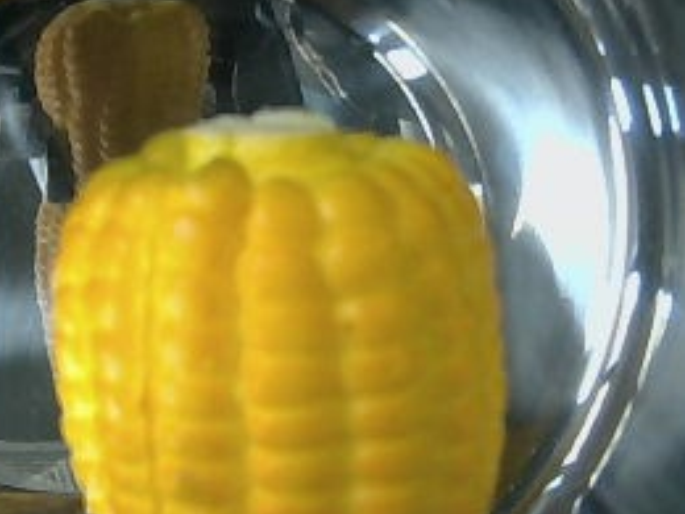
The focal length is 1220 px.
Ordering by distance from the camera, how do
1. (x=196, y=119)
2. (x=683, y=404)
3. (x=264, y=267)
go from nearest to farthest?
(x=264, y=267)
(x=196, y=119)
(x=683, y=404)

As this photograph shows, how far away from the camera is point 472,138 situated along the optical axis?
234mm

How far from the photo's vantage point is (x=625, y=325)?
9.38 inches

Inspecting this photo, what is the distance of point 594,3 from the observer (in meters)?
0.20

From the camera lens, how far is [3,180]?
0.699 ft

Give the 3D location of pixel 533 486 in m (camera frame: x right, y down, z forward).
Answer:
(0.036, 0.044, 0.249)

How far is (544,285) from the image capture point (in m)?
0.24

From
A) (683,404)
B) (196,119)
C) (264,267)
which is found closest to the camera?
(264,267)

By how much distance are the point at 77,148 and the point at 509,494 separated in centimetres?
11.0

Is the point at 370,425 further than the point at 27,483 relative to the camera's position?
No

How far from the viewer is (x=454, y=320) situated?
0.12m

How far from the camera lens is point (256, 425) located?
0.388 feet

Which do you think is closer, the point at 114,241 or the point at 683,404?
the point at 114,241

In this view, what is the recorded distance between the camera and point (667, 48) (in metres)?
0.20

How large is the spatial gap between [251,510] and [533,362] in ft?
0.43

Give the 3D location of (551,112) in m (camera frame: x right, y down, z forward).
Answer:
(0.038, -0.026, 0.225)

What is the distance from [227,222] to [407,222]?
1.8cm

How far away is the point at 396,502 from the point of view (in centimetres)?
12.3

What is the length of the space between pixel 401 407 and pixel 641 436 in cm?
12.8

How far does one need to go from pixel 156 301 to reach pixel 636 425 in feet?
0.47

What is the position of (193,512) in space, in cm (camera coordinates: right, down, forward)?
(-1.5, 2.5, 12.1)

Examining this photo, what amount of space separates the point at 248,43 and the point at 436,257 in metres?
0.11

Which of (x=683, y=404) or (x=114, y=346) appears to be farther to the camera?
(x=683, y=404)
